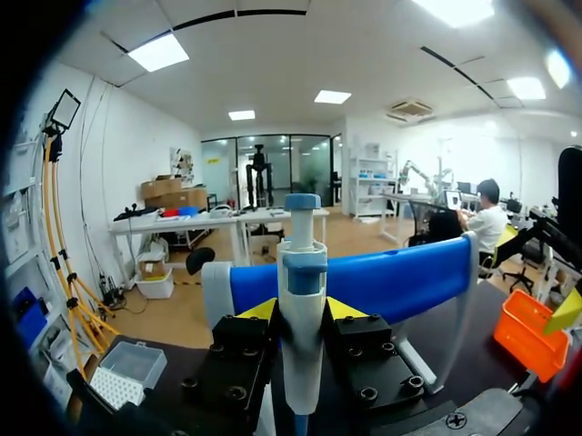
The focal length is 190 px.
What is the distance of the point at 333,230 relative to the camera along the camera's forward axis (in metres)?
3.666

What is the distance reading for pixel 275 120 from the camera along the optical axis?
4.621 metres

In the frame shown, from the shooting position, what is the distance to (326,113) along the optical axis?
4.076 metres

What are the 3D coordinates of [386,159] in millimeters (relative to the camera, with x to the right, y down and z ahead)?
(2140, -1692, 4274)

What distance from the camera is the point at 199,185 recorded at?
4.555m

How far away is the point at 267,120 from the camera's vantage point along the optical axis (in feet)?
14.946

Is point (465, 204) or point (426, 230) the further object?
point (465, 204)

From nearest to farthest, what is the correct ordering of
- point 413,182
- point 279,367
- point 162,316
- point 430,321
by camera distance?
point 279,367 → point 430,321 → point 162,316 → point 413,182

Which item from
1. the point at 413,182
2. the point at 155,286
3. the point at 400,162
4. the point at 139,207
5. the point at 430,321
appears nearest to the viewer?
the point at 430,321

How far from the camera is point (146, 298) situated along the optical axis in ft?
4.831

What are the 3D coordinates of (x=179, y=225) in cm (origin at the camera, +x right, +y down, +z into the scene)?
(-104.2, -1.3, 144.1)

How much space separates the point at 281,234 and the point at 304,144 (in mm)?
3560

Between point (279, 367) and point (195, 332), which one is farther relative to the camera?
point (195, 332)

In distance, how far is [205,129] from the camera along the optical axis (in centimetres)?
456.6

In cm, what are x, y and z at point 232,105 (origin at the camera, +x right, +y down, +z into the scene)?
(-137.6, -247.2, 319.1)

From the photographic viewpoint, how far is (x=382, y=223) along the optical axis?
10.788 ft

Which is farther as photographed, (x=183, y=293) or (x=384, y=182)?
(x=384, y=182)

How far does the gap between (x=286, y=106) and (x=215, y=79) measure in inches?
75.62

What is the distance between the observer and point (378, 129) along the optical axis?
13.799ft

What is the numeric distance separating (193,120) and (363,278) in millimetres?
5077

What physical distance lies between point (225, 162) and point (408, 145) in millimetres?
5283

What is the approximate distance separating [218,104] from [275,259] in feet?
10.418

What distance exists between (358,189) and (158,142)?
4346mm
